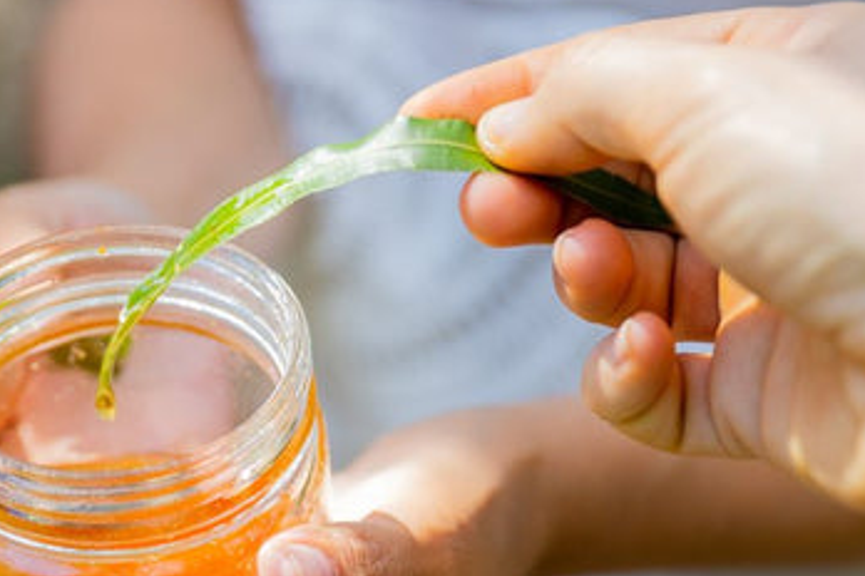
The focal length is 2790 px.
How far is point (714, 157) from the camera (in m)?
0.383
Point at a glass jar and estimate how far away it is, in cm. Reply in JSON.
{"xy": [125, 487], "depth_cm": 42.7}
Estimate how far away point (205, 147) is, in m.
0.571
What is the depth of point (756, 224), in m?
0.381
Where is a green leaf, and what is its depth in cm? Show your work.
Location: (339, 172)
Endpoints: (135, 286), (647, 192)
Apparent span = √((647 - 135)² + (286 - 192)²) = 521 px
True span ≈ 7.9 cm
Depth = focal length · true span / apparent span = 2790 · 7.9 / 521 = 42.3 cm
